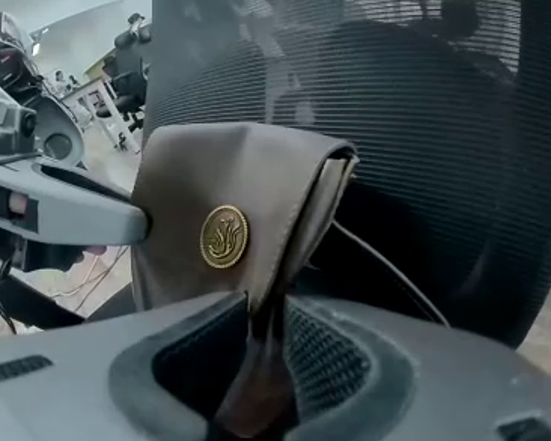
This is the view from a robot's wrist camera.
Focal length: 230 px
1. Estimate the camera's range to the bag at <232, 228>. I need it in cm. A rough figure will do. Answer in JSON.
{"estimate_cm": 11}
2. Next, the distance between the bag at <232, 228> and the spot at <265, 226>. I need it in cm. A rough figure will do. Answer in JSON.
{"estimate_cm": 2}
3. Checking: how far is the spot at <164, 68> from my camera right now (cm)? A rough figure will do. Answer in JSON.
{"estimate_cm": 23}
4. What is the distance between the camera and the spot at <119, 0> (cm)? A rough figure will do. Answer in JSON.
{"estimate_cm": 256}
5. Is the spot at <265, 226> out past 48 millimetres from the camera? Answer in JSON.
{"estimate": true}
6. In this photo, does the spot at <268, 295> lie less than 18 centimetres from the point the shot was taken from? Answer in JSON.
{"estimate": true}
